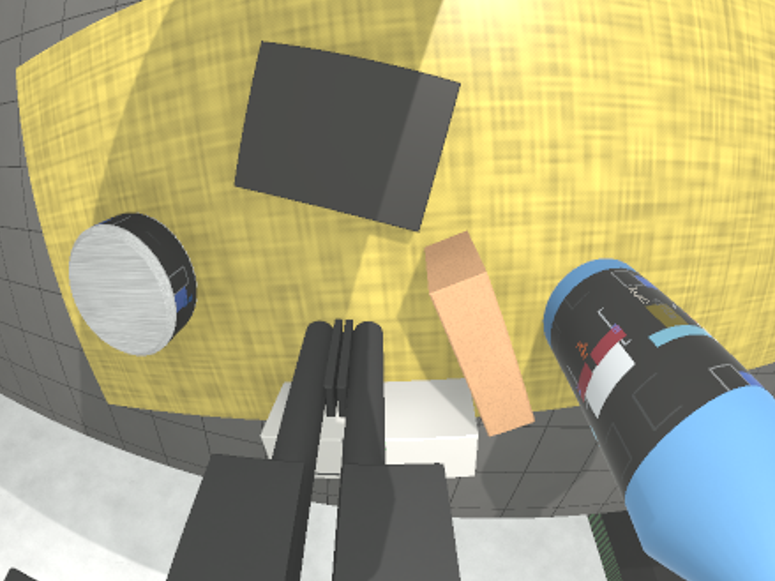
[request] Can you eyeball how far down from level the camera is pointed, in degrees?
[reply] 65°.
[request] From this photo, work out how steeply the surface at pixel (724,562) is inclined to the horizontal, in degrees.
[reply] 62°.
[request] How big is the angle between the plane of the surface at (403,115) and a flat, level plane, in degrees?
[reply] 0°.
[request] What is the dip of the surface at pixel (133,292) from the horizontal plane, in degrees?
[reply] 0°.
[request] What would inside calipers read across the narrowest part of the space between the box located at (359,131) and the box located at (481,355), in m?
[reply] 0.014 m.
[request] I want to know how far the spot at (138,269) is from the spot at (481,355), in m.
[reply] 0.178 m.
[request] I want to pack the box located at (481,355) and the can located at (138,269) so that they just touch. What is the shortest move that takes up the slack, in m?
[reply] 0.134 m.
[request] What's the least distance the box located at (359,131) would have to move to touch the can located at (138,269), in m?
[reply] 0.057 m.
